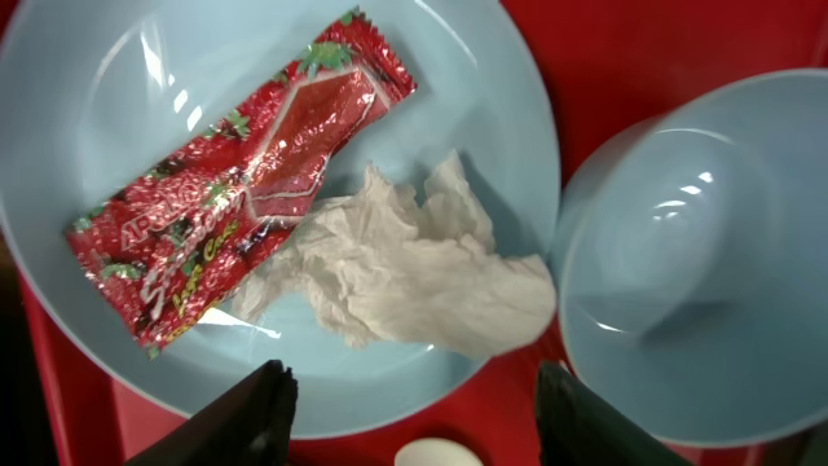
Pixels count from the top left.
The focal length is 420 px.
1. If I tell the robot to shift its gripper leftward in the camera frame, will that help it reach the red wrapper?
Yes.
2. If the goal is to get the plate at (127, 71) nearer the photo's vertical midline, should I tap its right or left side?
Left.
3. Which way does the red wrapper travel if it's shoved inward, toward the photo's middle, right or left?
Right.
